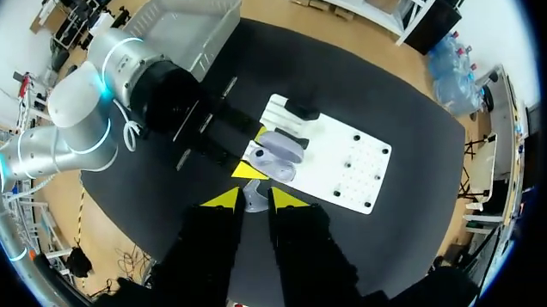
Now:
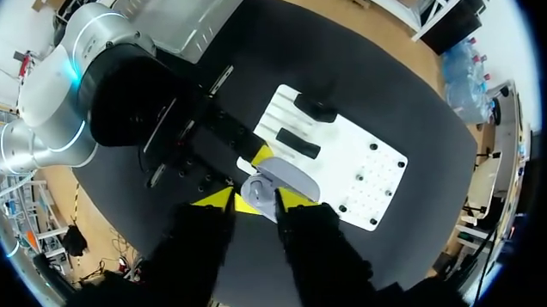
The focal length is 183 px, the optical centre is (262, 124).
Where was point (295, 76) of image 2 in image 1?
[285, 85]
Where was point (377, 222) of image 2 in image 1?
[371, 205]
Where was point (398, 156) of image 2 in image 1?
[381, 144]
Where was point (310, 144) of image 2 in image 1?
[300, 139]
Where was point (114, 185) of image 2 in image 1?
[128, 192]
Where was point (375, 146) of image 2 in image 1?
[358, 137]
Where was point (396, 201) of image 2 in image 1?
[387, 185]
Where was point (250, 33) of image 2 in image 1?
[245, 54]
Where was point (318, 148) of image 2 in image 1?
[307, 140]
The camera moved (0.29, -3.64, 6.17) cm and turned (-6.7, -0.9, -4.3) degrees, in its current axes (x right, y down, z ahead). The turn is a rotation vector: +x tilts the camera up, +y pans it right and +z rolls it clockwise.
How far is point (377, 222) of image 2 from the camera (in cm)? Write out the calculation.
Match in image 1: (371, 205)
Lens distortion: too large to triangulate
Depth by eye ≈ 25.2 cm
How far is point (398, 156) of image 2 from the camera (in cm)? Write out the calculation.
Match in image 1: (381, 144)
Lens distortion: too large to triangulate
Depth by eye ≈ 27.3 cm
